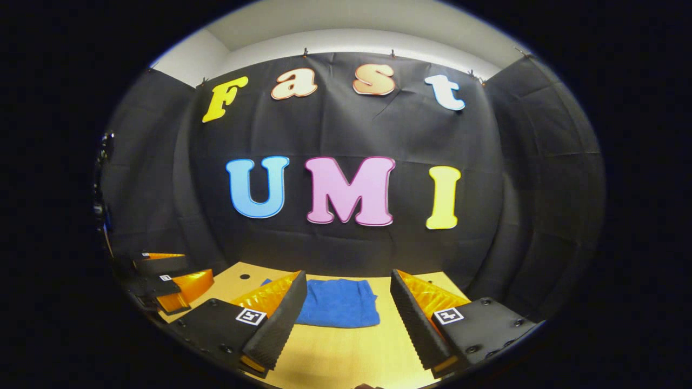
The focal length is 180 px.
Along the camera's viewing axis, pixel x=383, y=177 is 70 centimetres out.
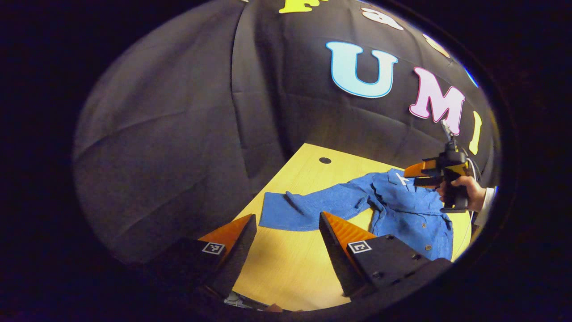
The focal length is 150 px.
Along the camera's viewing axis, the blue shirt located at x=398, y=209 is 32 centimetres out.
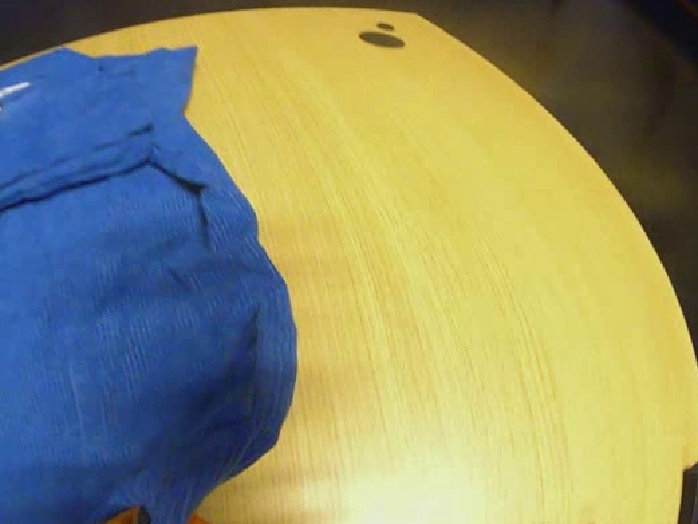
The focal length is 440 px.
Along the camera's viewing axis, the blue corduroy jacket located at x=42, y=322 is 20 centimetres out.
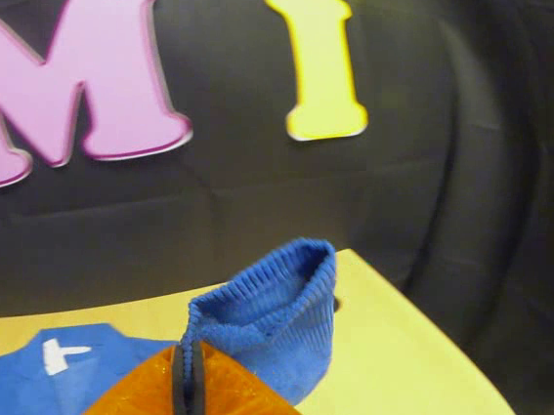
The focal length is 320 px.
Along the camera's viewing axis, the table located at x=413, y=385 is 34 centimetres out.
